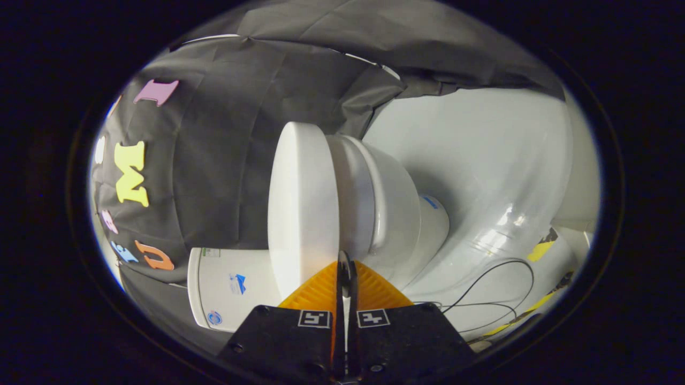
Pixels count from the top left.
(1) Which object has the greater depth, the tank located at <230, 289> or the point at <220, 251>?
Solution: the point at <220, 251>
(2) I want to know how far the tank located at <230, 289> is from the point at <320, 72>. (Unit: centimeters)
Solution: 107.9 centimetres
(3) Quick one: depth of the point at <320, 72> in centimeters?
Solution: 62.8 centimetres
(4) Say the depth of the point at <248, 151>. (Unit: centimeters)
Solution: 75.5 centimetres
